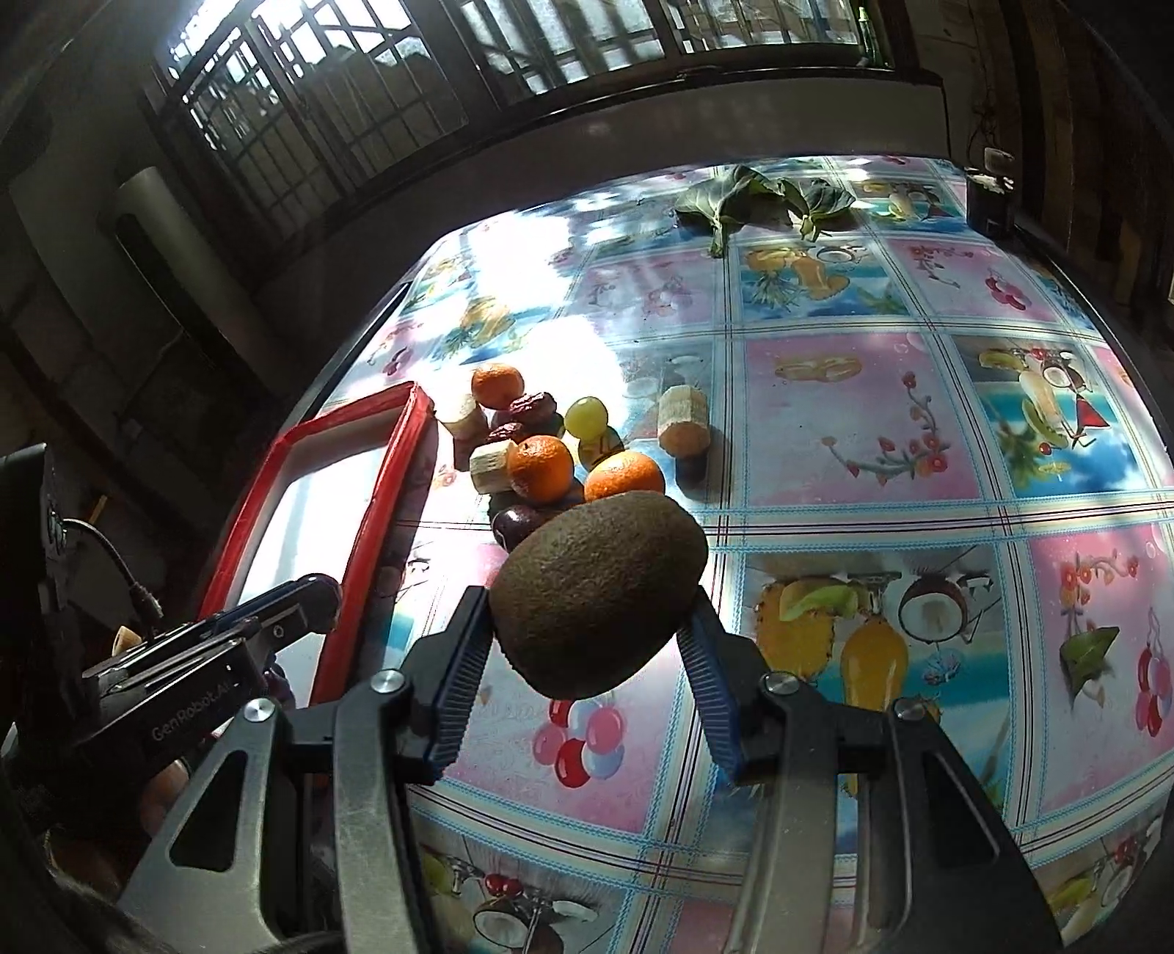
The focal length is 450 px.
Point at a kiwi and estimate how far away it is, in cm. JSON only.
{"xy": [588, 597], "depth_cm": 9.7}
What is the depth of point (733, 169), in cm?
41.0
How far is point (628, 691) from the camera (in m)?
0.17
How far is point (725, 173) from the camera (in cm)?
41.9
